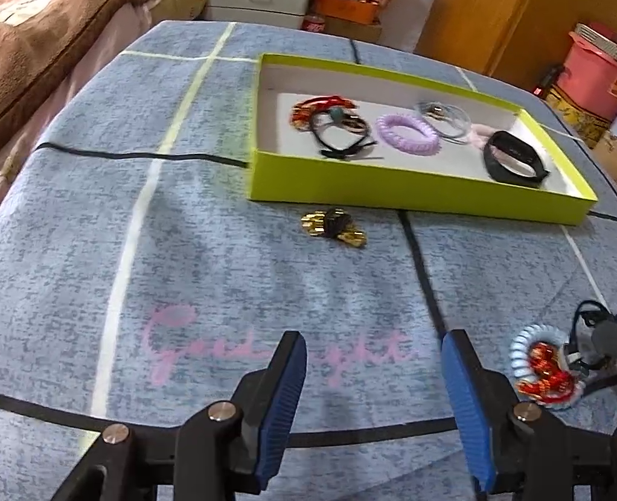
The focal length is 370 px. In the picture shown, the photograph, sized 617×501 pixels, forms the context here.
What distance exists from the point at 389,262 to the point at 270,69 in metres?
0.199

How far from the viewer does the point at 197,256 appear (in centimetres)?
18.1

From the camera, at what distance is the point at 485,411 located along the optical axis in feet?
0.238

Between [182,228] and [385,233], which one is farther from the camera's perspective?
[385,233]

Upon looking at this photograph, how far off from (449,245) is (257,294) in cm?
11.9

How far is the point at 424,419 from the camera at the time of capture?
0.142 metres

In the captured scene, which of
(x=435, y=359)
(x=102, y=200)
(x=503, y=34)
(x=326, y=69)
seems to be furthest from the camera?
(x=503, y=34)

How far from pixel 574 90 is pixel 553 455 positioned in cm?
125.5

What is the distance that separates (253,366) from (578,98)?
122.9cm

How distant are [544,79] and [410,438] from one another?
127.6 centimetres

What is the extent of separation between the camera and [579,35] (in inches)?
31.06

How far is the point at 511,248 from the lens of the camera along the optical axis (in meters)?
0.226

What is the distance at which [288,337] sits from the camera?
0.384 feet

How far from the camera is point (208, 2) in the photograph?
1.126m

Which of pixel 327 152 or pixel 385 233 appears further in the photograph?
pixel 327 152

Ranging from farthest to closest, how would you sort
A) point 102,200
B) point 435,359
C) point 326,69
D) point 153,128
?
point 326,69 → point 153,128 → point 102,200 → point 435,359

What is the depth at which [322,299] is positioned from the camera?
0.589 feet

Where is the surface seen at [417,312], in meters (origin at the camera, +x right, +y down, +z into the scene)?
(0.055, 0.032, 0.181)

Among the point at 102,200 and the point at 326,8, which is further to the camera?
the point at 326,8

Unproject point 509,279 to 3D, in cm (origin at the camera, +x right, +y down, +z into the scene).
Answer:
(12.5, 1.9, 20.8)

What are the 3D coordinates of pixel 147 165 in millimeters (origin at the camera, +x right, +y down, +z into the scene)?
(-102, -52, 213)

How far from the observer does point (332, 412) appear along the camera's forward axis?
5.56 inches

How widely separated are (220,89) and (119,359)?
23.3cm
